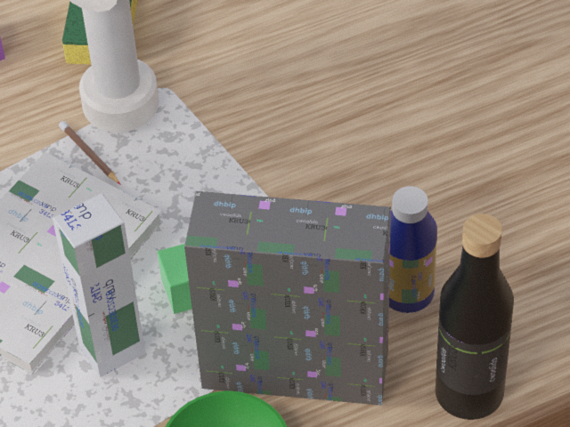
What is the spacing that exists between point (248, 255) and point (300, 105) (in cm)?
39.4

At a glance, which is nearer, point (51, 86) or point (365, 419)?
point (365, 419)

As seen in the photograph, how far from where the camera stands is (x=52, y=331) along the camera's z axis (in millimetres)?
1688

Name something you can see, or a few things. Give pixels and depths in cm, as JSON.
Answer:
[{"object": "book", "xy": [37, 256], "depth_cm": 174.0}, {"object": "pencil", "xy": [88, 151], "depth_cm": 182.8}]

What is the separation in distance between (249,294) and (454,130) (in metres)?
0.384

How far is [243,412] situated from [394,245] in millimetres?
193

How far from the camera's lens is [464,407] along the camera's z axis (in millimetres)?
1625

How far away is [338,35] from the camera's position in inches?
75.72

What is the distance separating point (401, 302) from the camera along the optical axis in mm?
1699

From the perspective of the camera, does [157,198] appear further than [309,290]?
Yes

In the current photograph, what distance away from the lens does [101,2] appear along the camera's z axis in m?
1.712

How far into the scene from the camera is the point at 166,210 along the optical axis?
179.0 centimetres

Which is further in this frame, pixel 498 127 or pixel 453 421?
pixel 498 127

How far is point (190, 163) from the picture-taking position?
1.825 metres

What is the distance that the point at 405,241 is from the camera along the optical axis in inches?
64.30

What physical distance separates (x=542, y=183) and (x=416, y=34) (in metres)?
0.226

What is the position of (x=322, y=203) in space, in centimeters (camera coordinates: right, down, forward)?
(3.0, -0.8, 152.4)

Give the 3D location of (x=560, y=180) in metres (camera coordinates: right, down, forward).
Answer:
(0.260, -0.032, 1.798)
